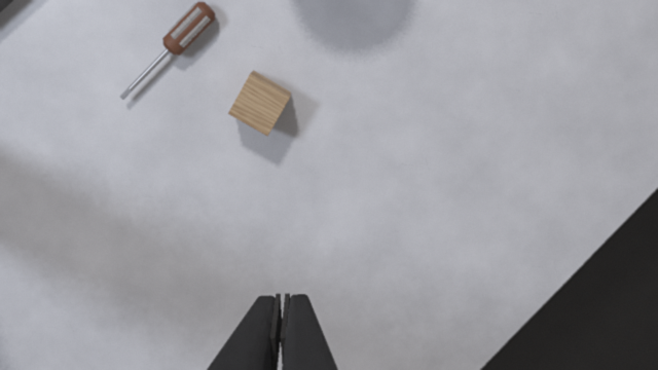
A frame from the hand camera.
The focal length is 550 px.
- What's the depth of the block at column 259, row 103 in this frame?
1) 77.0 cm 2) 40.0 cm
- 2) 40.0 cm
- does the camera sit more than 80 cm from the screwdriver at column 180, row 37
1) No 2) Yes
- 1) No
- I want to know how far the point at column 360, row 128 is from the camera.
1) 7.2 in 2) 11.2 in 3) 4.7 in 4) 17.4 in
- 4) 17.4 in
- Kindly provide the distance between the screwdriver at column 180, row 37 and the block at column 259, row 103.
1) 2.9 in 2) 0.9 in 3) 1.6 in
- 1) 2.9 in
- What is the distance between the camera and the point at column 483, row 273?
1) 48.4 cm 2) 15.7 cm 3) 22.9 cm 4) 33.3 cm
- 1) 48.4 cm
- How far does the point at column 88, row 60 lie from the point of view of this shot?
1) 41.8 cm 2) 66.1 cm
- 1) 41.8 cm
